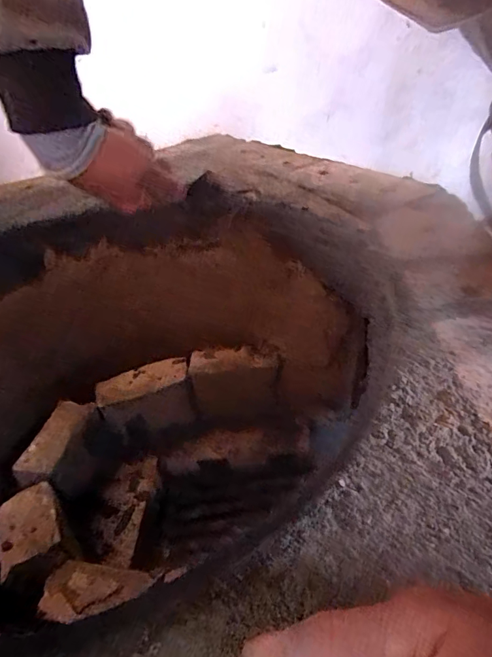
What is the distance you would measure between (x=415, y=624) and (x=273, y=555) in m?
0.079

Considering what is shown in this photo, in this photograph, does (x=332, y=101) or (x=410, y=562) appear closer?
(x=410, y=562)

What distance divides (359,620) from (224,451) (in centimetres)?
53.0

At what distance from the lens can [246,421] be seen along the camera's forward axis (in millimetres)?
683

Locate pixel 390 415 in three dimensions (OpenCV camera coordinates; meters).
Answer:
(0.091, 0.055, 0.263)

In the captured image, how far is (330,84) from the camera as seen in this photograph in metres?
1.168

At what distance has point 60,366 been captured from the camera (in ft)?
2.320

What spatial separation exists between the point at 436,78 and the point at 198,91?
0.862 metres

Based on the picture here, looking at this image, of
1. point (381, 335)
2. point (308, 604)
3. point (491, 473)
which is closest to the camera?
point (308, 604)

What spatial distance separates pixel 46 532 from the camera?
452 millimetres

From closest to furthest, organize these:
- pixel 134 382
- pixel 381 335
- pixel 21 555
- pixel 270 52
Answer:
pixel 381 335
pixel 21 555
pixel 134 382
pixel 270 52

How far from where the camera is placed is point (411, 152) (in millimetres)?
1445

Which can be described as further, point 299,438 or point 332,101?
point 332,101

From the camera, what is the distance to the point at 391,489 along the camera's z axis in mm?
220

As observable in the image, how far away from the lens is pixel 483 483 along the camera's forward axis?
0.215 m

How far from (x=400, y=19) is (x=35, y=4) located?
123.0 centimetres

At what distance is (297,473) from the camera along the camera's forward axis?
61.4cm

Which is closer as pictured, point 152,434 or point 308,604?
point 308,604

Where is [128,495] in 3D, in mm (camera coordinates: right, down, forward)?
(-167, 239, 616)

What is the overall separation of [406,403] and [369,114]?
125.2cm

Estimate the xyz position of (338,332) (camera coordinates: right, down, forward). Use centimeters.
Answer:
(12.1, 0.5, 55.6)

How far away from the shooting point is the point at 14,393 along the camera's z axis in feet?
2.163

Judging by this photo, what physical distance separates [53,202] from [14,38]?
41.2 centimetres
